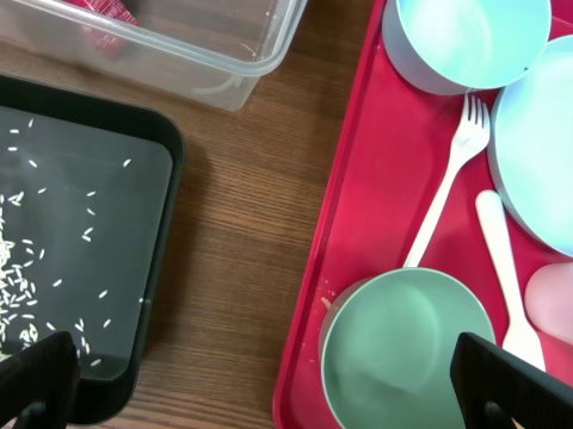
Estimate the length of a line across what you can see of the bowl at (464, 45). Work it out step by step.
Real size ≈ 10.8 cm
Opposite edges: (386, 47), (543, 47)
Size in pixels = 543 - 386 = 157 px
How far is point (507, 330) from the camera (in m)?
0.302
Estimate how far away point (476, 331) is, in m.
0.260
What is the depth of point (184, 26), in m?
0.278
